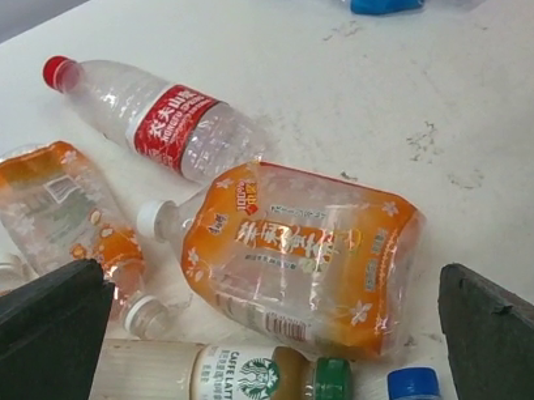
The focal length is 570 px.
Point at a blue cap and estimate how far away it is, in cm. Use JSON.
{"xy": [413, 381], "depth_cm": 32.7}
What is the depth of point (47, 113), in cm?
54.7
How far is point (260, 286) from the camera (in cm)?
35.0
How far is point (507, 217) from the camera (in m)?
0.403
